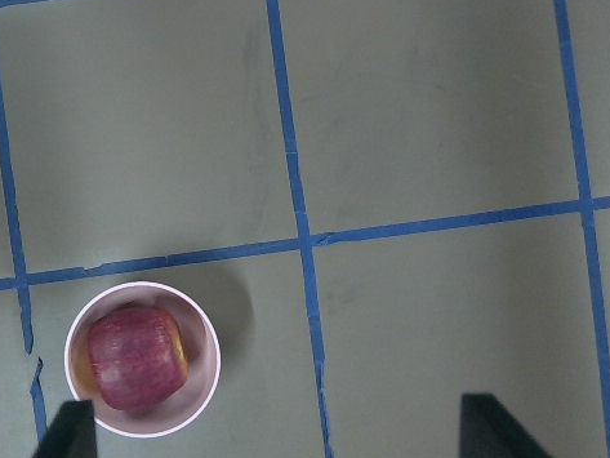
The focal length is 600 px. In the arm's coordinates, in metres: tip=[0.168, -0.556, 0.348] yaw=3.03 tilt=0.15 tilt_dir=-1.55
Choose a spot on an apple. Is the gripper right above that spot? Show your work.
Apple: pixel (137, 348)
Going straight down, the gripper lands at: (256, 280)
Gap right in the image: about -0.096 m
Gap up in the image: about -0.049 m
Image right, in the arm's axes = (cos(yaw), sin(yaw)) = (cos(3.03), sin(3.03)) = (-0.994, 0.111)
Image up, in the arm's axes = (-sin(yaw), cos(yaw)) = (-0.111, -0.994)
Move = gap right * image right + gap up * image up = -0.096 * (-0.994, 0.111) + (-0.049) * (-0.111, -0.994) = (0.101, 0.038) m
Goal = tip + move = (0.168, -0.556) + (0.101, 0.038) = (0.269, -0.518) m
Length of the move = sqrt(0.101^2 + 0.038^2) = 0.108 m
Lined up (within 0.02 m)? 0.108 >= 0.02, so no
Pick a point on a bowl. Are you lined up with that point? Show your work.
Bowl: pixel (185, 405)
Going straight down, the gripper lands at: (256, 280)
Gap right in the image: about -0.060 m
Gap up in the image: about -0.099 m
Image right, in the arm's axes = (cos(yaw), sin(yaw)) = (cos(3.03), sin(3.03)) = (-0.994, 0.111)
Image up, in the arm's axes = (-sin(yaw), cos(yaw)) = (-0.111, -0.994)
Move = gap right * image right + gap up * image up = -0.060 * (-0.994, 0.111) + (-0.099) * (-0.111, -0.994) = (0.071, 0.092) m
Goal = tip + move = (0.168, -0.556) + (0.071, 0.092) = (0.239, -0.464) m
Length of the move = sqrt(0.071^2 + 0.092^2) = 0.116 m
Lined up (within 0.02 m)? 0.116 >= 0.02, so no
